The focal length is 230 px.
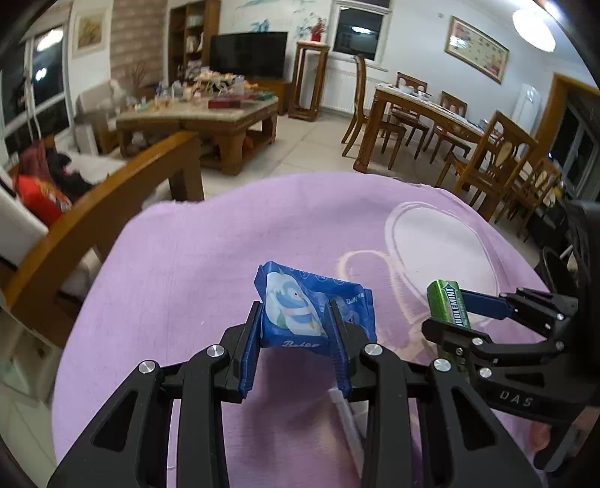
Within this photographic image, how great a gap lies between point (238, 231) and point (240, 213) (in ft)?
0.069

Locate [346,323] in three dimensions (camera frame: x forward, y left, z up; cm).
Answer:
(9.5, -2.2, -3.1)

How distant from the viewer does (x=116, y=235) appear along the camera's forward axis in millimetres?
533

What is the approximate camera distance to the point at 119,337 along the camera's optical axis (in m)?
0.110

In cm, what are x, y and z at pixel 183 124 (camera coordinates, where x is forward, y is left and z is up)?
(125.1, 74.1, 84.6)

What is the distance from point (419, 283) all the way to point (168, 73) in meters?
4.328

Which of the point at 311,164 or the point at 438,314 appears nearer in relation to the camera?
the point at 438,314

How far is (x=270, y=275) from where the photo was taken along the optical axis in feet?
0.383

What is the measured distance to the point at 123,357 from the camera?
103 mm

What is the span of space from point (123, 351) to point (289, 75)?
329.1 cm

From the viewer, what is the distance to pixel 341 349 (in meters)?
0.080

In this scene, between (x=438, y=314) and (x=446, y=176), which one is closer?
(x=438, y=314)

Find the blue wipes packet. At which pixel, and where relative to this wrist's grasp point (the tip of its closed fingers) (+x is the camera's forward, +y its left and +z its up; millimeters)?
(311, 304), offset (-15, -9, 7)

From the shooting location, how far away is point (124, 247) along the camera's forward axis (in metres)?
0.157

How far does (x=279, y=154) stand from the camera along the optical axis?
1.817 meters

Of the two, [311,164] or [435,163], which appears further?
[435,163]

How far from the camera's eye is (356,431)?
9.6 cm

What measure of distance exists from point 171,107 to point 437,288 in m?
1.976
